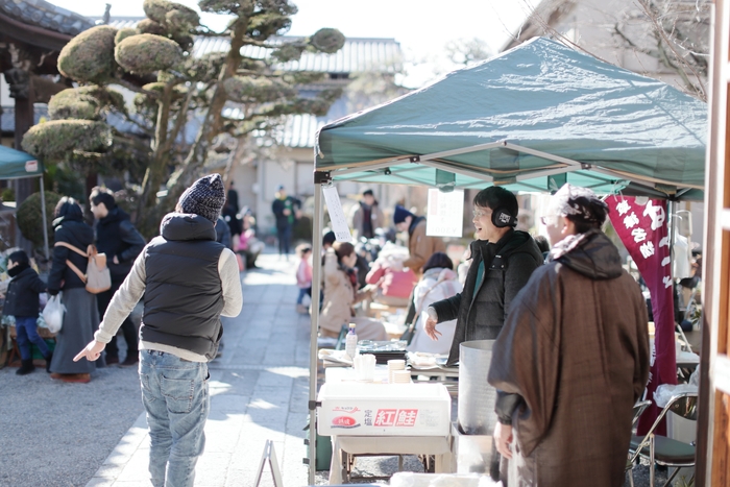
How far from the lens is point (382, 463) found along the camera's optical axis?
523 cm

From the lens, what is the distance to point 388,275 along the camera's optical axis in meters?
9.80

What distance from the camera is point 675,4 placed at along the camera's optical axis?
6594 mm

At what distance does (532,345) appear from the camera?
278cm

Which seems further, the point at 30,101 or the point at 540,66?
the point at 30,101

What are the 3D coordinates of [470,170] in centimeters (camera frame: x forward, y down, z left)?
(543, -54, -79)

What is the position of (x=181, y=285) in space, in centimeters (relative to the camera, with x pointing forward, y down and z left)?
(377, 22, 95)

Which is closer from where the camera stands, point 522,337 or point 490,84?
point 522,337

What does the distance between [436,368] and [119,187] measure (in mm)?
11460

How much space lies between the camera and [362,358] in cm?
439

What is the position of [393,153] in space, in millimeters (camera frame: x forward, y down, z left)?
(3885, -477, -152)

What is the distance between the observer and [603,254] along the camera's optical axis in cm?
280

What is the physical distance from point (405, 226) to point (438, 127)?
777 cm

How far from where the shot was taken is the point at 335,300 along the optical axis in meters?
7.72

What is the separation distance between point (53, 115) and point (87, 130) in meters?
0.91

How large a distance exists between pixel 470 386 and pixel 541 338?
100 cm

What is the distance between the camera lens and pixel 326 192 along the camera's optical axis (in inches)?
165

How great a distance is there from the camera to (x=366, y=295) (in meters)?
8.58

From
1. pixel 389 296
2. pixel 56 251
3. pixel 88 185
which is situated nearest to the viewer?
pixel 56 251

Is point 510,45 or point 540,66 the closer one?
point 540,66

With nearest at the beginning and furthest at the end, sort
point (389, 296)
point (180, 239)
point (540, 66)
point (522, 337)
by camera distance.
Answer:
point (522, 337)
point (180, 239)
point (540, 66)
point (389, 296)

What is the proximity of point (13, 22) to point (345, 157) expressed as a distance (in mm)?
7516

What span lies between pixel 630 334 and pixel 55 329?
18.8 feet
